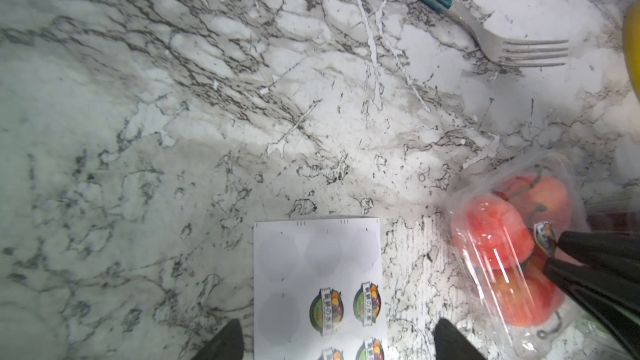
[INFO] TCP advance needed to reach the round fruit sticker at (327, 309) (inches): 1
[INFO] Own-frame vertical end effector shift toward the matt white paper sticker sheet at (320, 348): down
